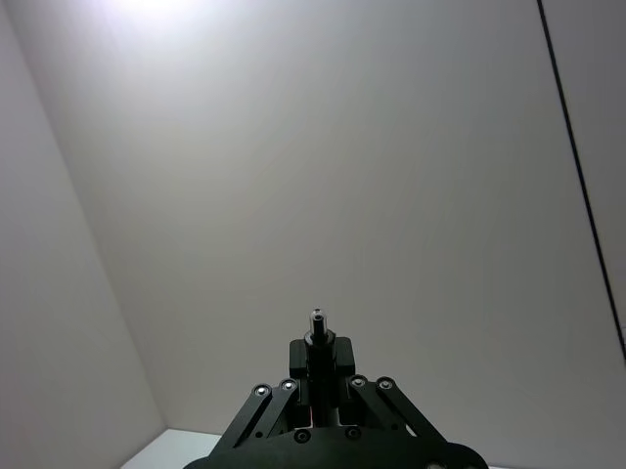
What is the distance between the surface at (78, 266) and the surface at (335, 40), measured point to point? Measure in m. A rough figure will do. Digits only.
0.73
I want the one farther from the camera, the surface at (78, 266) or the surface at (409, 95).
surface at (78, 266)
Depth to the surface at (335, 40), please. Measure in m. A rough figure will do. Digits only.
0.51
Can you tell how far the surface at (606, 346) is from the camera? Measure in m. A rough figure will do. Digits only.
0.44
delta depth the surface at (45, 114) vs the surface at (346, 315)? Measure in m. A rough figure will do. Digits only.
0.22
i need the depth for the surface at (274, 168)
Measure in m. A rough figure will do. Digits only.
0.61
